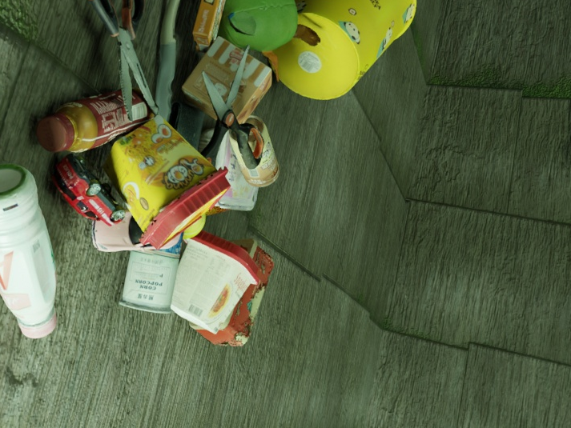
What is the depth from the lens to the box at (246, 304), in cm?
122.9
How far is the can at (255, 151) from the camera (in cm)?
113.6
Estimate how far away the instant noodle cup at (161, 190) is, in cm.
88.6
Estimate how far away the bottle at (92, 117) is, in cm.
84.5
